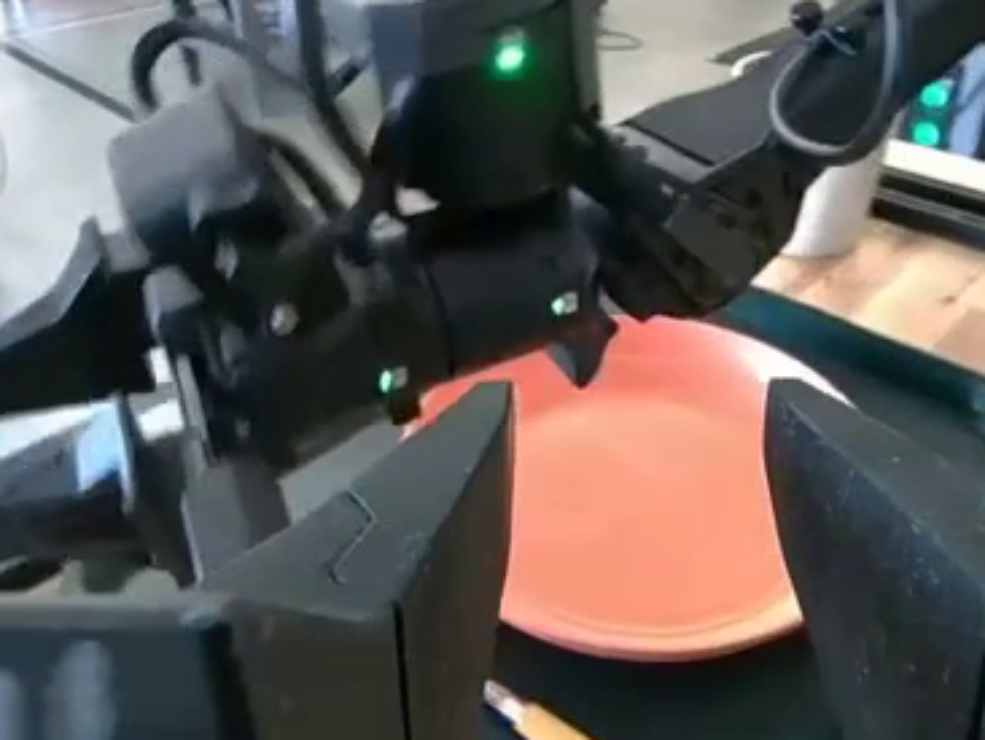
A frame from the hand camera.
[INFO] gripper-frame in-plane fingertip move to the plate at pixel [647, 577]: right 1.0 inches and down 9.0 inches
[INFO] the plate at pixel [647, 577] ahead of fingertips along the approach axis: 9.9 inches
